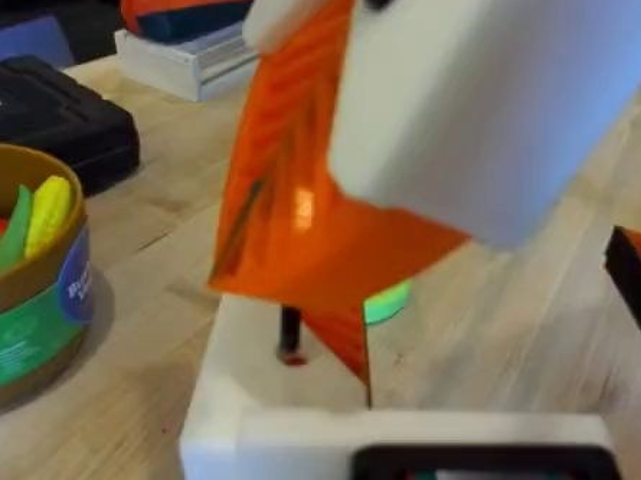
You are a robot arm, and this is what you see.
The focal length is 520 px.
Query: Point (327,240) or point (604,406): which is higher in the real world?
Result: point (327,240)
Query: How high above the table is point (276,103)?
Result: 23.1 cm
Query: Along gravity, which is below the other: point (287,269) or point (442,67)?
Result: point (287,269)
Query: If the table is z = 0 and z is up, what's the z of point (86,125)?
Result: 6.1 cm
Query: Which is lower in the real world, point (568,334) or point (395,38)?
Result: point (568,334)
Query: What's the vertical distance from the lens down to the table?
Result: 28.2 cm
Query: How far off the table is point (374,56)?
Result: 25.8 cm
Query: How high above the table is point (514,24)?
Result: 26.6 cm
